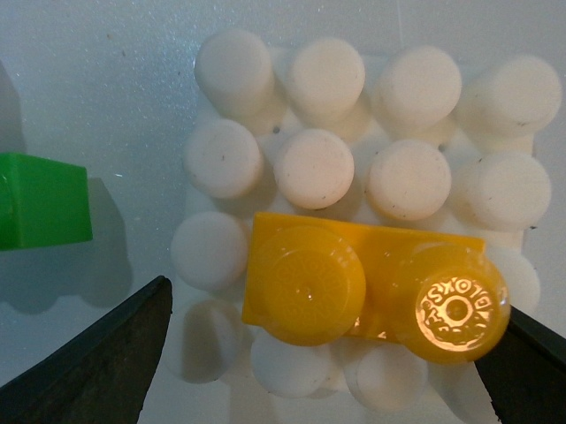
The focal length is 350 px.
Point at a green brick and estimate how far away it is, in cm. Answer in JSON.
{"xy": [41, 200], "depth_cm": 11.9}
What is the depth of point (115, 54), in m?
0.152
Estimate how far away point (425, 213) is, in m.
0.098
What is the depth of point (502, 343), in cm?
8.2
